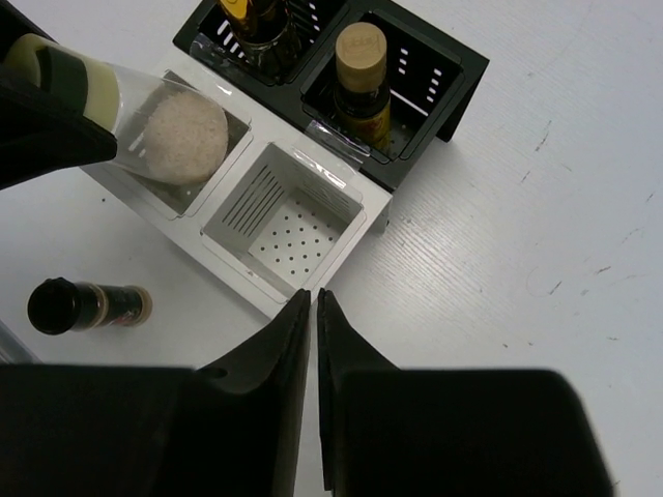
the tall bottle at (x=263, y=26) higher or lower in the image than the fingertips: higher
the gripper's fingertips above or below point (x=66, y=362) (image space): above
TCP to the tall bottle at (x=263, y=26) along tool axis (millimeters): 186
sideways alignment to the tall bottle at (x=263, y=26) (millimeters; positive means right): -37
